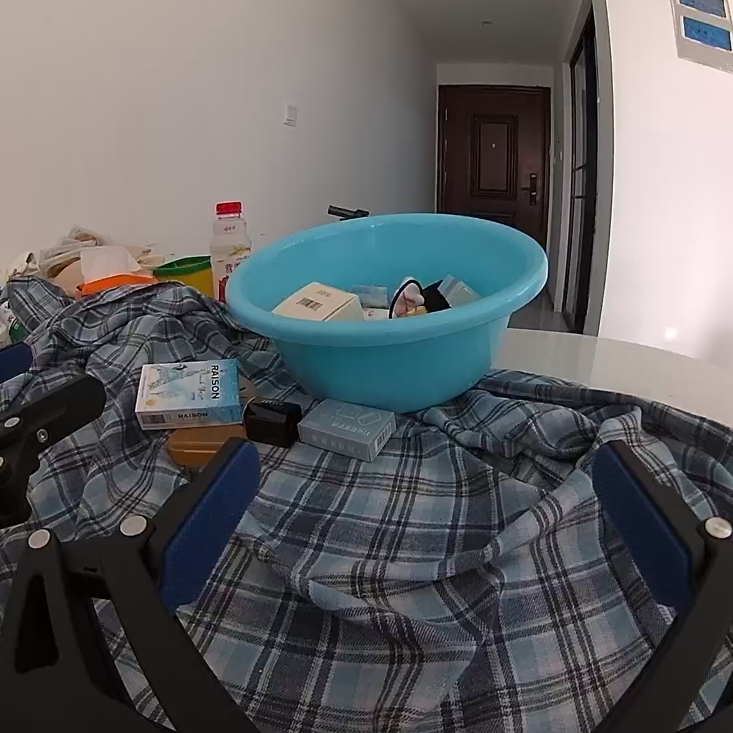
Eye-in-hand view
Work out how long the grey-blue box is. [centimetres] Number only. 6.9
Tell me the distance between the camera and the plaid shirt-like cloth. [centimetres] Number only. 17.3
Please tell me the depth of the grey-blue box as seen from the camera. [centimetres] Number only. 28.6
